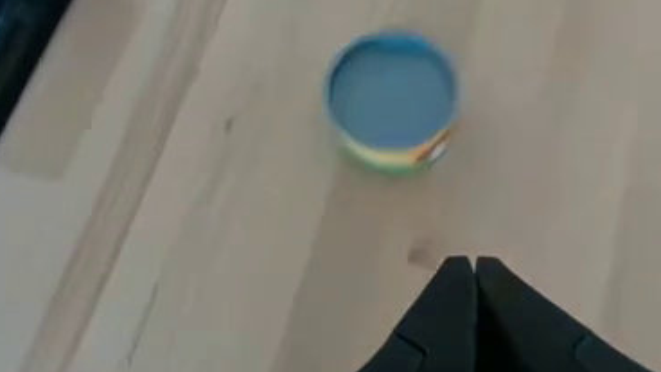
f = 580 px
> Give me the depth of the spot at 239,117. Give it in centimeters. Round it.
33 cm
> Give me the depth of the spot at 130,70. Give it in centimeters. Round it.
35 cm
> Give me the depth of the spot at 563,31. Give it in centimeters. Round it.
31 cm
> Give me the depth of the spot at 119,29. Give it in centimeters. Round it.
36 cm
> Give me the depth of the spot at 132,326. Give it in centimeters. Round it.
30 cm
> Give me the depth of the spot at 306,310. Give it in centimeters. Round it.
29 cm
